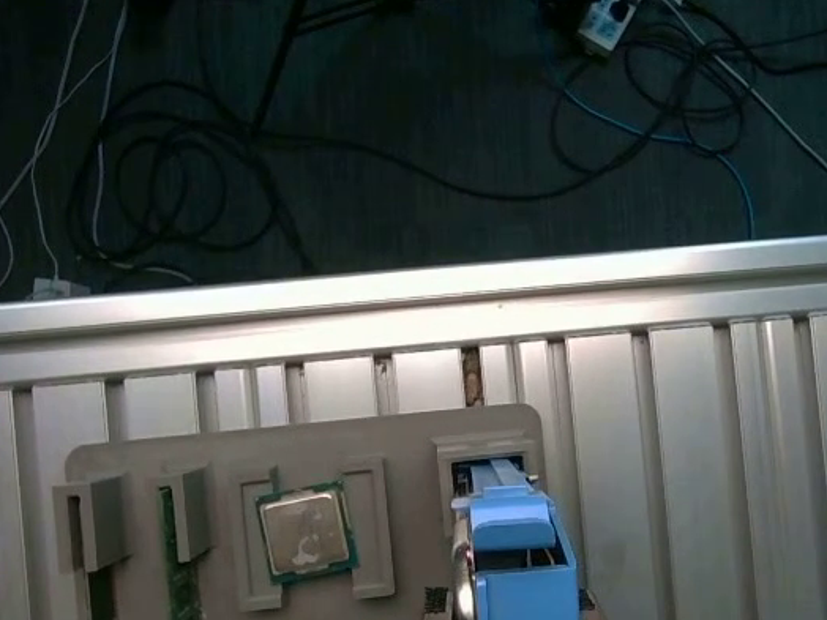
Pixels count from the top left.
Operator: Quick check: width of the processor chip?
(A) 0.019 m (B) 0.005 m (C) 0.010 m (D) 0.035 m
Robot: D
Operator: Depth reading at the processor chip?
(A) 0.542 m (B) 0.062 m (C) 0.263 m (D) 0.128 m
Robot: C
